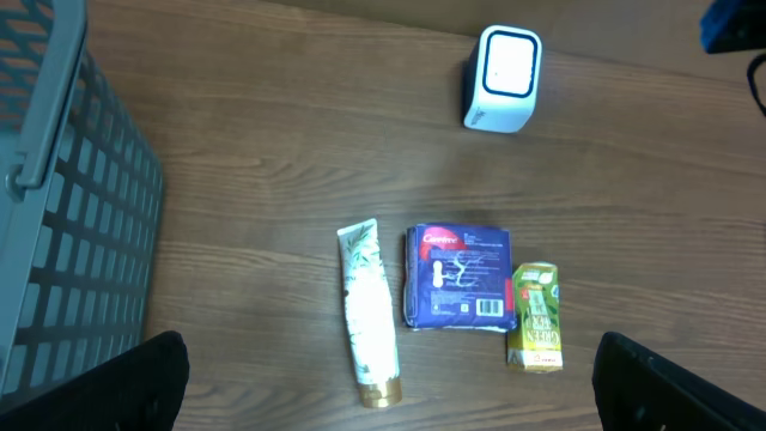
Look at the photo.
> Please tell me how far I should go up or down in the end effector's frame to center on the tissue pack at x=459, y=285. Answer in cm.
Move the gripper 20.2 centimeters down.
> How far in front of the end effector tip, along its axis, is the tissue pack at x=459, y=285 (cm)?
30.5 centimeters in the pointing direction.
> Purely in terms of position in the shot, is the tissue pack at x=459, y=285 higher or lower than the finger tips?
The tissue pack at x=459, y=285 is higher in the shot.
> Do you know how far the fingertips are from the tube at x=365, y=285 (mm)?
357 millimeters, roughly.
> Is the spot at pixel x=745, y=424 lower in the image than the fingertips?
Yes.
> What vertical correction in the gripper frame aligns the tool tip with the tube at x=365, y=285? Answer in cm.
It's 19.6 centimeters down.
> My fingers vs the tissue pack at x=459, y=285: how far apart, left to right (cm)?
8.6 centimeters right, approximately.
